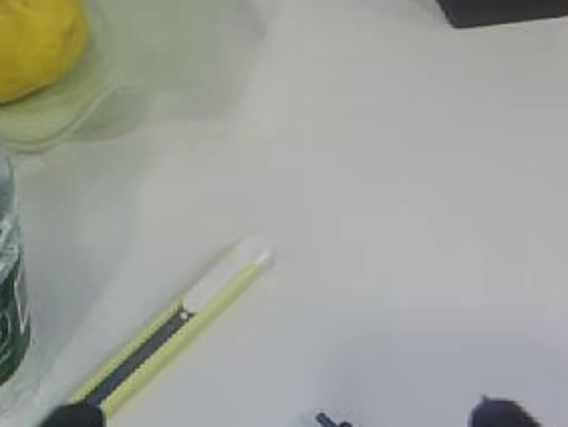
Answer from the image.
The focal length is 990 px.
Seen from the camera, of the point at <448, 93> and the pear at pixel <7, 5> the further one is the point at <448, 93>.
Seen from the camera, of the point at <315, 321> and the point at <127, 5> the further one is the point at <127, 5>.
The 3D distance between the pear at pixel <7, 5> and the point at <158, 238> comes to 11.5 centimeters.
From the lens, the point at <144, 172> is about 44.0 centimeters away.
In this image, the depth of the point at <158, 238> is roughly 41.9 centimeters.
The point at <158, 53> lies at roughly 47.9 centimeters from the camera.
The point at <462, 250> appears at a camera distance of 43.6 centimeters.
